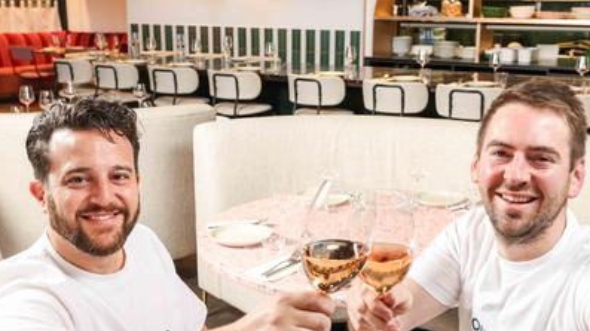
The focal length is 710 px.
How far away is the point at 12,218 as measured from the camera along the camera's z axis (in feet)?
12.6

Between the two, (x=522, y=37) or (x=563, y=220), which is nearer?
(x=563, y=220)

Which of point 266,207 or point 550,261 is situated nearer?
point 550,261

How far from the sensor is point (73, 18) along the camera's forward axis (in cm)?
1376

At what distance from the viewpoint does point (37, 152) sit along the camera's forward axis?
133 centimetres

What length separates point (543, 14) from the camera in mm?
8222

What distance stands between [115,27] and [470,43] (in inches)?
290

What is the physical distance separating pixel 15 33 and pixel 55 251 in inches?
488

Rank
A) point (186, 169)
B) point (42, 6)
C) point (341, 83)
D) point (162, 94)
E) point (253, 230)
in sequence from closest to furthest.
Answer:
point (253, 230)
point (186, 169)
point (341, 83)
point (162, 94)
point (42, 6)

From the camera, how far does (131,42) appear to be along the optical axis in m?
10.3

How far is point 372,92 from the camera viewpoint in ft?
19.2

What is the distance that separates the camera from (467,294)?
1619mm

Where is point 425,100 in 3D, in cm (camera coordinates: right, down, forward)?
(106, -53, 571)

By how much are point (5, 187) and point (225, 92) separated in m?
3.16

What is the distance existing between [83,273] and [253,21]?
360 inches

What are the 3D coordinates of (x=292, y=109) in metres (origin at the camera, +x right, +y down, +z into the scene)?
(-0.03, -0.57, 7.19)

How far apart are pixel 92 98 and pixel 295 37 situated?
28.4 feet

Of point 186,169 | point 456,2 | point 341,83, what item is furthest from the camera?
point 456,2

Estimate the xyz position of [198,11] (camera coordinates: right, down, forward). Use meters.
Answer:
(-1.42, -2.28, 10.72)

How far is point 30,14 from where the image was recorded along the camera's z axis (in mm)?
13057

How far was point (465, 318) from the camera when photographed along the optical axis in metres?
1.61

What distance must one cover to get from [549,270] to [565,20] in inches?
285

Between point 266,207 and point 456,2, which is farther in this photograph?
point 456,2
